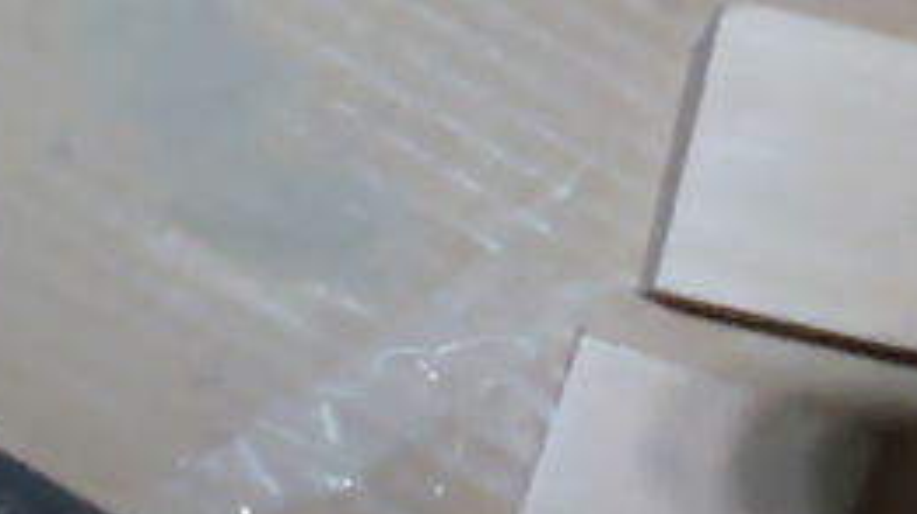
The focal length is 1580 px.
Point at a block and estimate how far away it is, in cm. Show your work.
Position in the image: (848, 124)
Opposite edges: (795, 332), (870, 34)
Size in the image = sqrt((870 - 795)^2 + (332 - 34)^2) = 307 px
Real size: about 4.9 cm
Distance = focal length * real size / size in the image = 1580 * 4.9 / 307 = 25.2 cm
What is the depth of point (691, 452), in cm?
24.7
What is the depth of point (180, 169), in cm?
30.1
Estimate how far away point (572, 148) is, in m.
0.301
